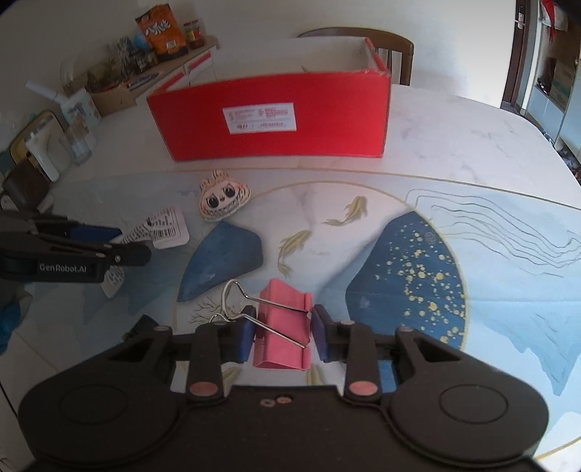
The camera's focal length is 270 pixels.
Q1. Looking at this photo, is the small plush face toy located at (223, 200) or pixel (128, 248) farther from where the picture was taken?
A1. The small plush face toy located at (223, 200)

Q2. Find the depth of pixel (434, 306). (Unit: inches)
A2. 7.2 in

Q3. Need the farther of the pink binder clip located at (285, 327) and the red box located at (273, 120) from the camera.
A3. The red box

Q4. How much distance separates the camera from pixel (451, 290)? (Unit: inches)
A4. 7.4 in

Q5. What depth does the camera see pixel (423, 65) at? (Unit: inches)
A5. 31.9 in

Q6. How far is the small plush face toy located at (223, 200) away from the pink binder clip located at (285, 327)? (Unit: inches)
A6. 6.4 in

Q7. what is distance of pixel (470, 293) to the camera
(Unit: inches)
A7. 7.2 in

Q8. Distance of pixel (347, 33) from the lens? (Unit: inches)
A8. 29.8 in

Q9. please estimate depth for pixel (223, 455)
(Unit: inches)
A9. 1.5 in

